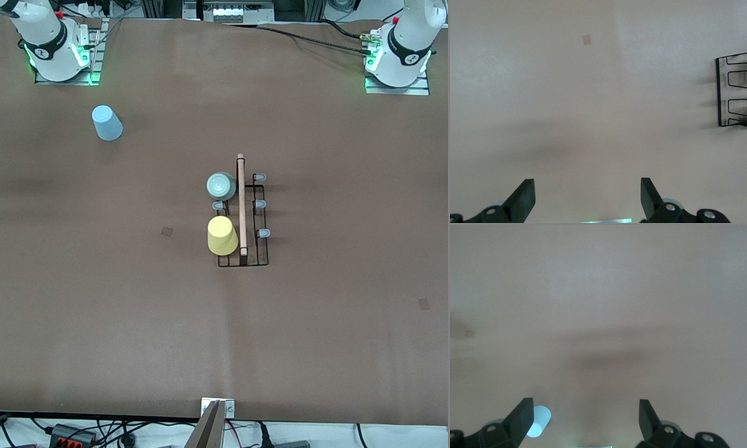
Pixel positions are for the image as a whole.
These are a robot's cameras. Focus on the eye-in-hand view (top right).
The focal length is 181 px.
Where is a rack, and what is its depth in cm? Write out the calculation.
Position in the image: (731, 90)
Endpoints: (731, 55), (731, 125)
Apparent size = 125 − 55 = 70 px
Actual size ≈ 22.9 cm
Distance from the camera = focal length × actual size ÷ apparent size = 181 × 22.9 ÷ 70 = 59.2 cm
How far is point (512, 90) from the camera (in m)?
0.580
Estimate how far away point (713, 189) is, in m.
0.644
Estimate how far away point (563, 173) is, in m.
0.631
